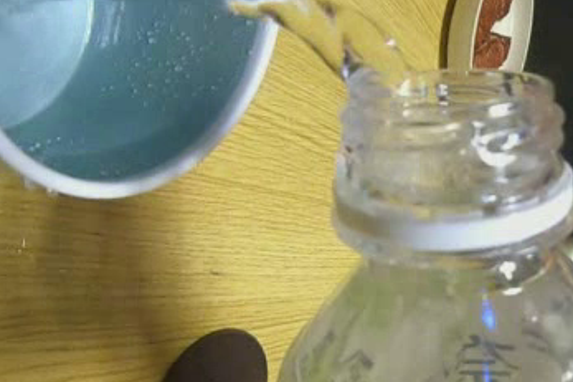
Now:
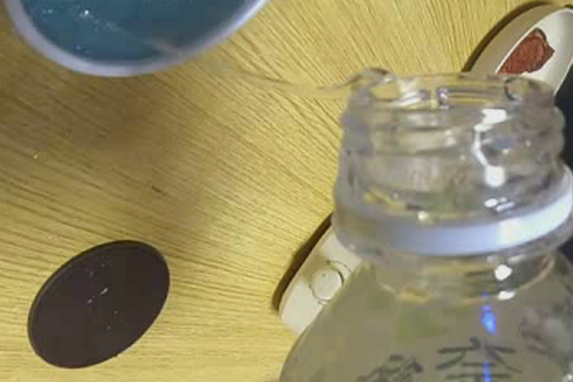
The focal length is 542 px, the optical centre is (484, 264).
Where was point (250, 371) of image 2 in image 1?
out of view
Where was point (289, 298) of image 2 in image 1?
hidden
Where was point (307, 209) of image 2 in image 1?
hidden
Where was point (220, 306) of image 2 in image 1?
hidden
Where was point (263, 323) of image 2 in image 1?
hidden
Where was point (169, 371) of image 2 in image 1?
out of view
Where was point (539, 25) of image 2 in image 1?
out of view
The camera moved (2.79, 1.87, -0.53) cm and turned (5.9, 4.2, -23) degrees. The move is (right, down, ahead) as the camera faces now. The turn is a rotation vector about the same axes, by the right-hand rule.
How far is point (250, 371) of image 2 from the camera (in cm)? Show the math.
In image 1: out of view, so can't triangulate
Estimated depth ≈ 53.5 cm
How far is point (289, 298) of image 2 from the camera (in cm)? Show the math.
In image 1: hidden, so can't triangulate
Estimated depth ≈ 40.2 cm
